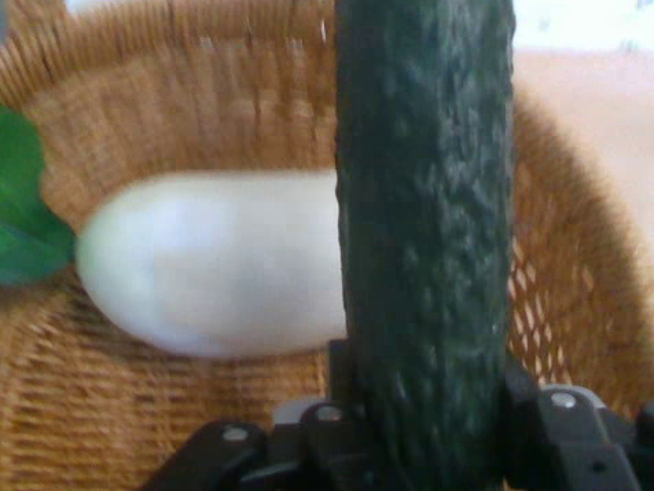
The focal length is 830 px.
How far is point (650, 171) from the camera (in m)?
0.319
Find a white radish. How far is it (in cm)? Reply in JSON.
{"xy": [215, 260], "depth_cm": 25.9}
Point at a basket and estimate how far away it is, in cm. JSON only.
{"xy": [166, 124], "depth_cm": 32.0}
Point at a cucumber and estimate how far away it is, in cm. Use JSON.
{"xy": [425, 191], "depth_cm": 13.2}
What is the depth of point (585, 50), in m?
0.342
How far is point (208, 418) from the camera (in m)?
0.300
